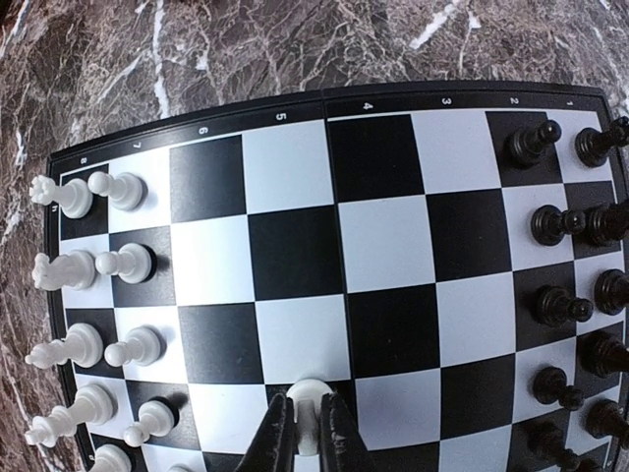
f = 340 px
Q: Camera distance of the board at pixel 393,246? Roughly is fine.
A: Approx. 11 centimeters.
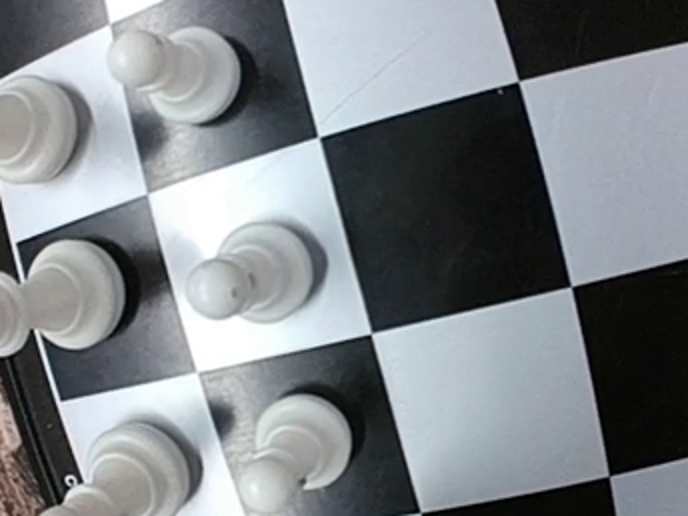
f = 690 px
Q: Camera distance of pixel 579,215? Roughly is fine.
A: Approx. 10 centimeters.
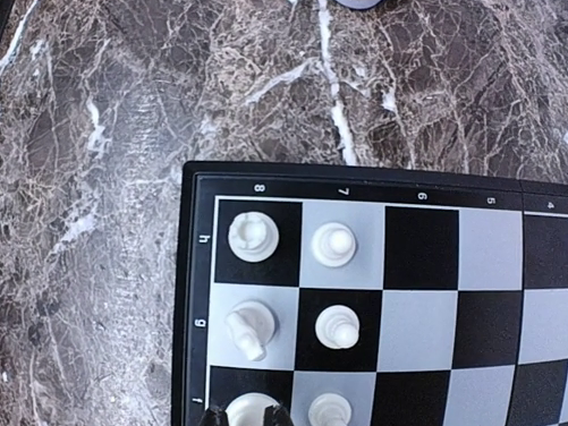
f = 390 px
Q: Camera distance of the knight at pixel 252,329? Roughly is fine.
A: Approx. 12 centimeters.
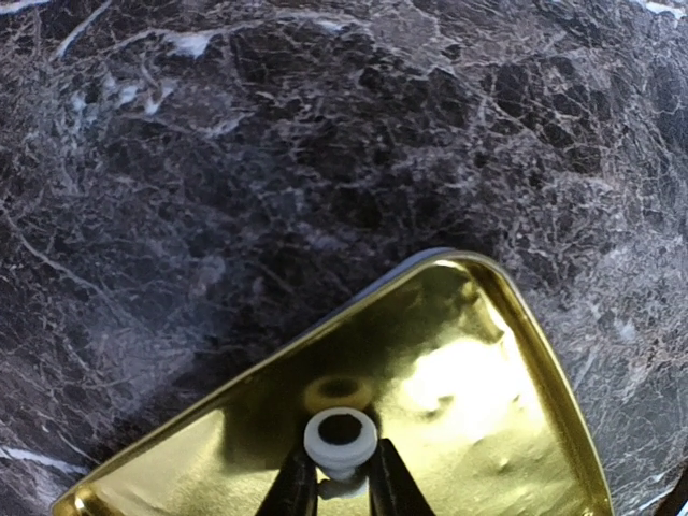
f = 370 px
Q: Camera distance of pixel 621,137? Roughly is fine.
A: Approx. 8 centimeters.
